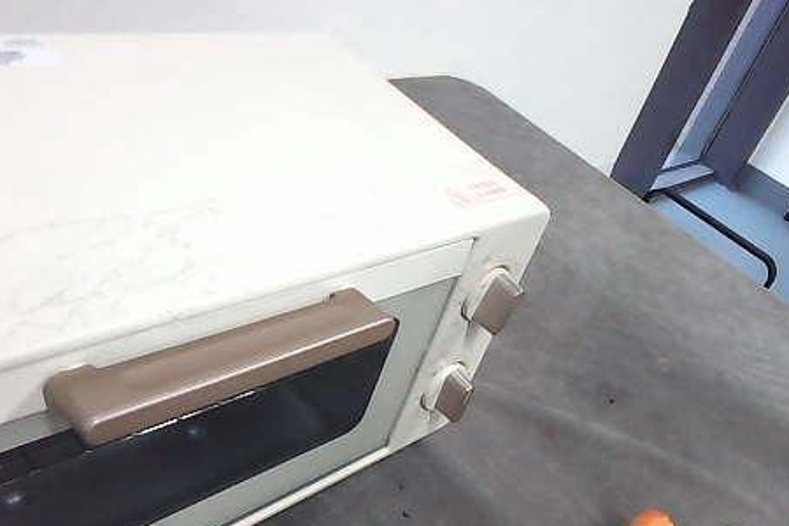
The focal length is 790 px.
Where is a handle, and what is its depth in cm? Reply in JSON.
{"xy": [114, 400], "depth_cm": 25.7}
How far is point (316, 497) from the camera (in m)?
0.499
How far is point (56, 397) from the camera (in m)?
0.255
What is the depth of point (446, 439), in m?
0.576
